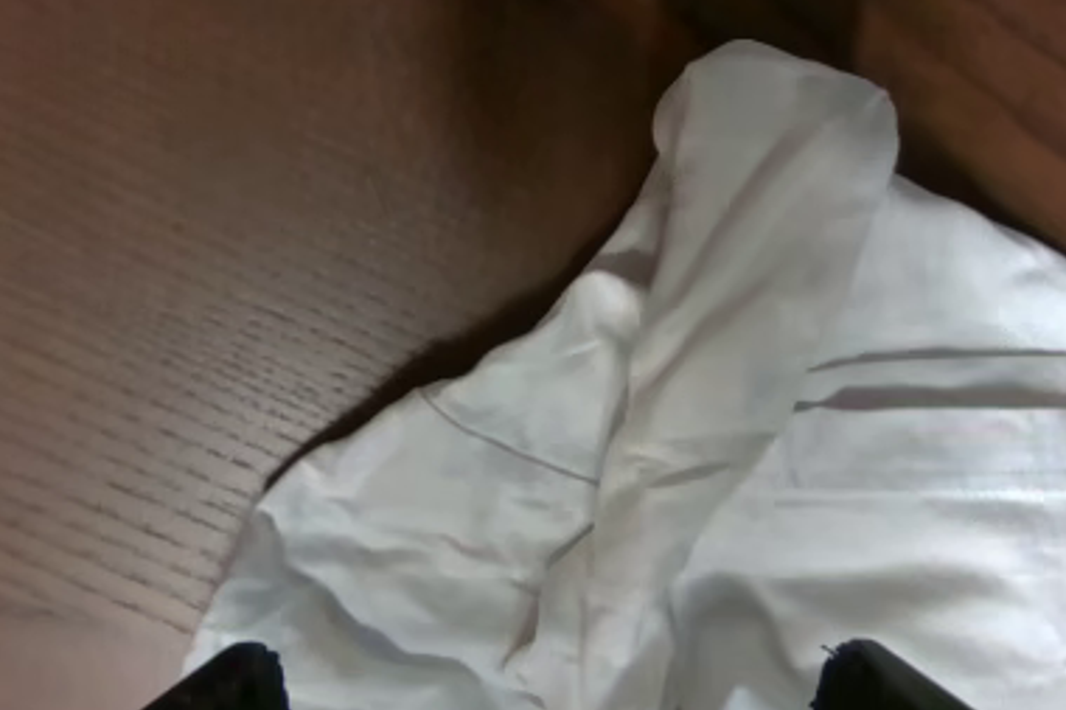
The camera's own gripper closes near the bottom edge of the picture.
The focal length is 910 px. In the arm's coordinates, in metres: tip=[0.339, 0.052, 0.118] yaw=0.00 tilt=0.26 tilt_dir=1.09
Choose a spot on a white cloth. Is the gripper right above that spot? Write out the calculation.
White cloth: at (840, 430)
Going straight down, the gripper lands at: (493, 405)
Offset right in the image ≈ 0.080 m
Offset up in the image ≈ -0.007 m
Image right, in the arm's axes = (cos(yaw), sin(yaw)) = (cos(0.00), sin(0.00)) = (1.000, 0.000)
Image up, in the arm's axes = (-sin(yaw), cos(yaw)) = (0.000, 1.000)
Move = offset right · image right + offset up · image up = 0.080 · (1.000, 0.000) + (-0.007) · (0.000, 1.000) = (0.080, -0.007) m
Goal = tip + move = (0.339, 0.052) + (0.080, -0.007) = (0.419, 0.045) m
Length of the move = √(0.080² + (-0.007)²) = 0.080 m
Lined up (within 0.02 m)? 0.080 ≥ 0.02, so no
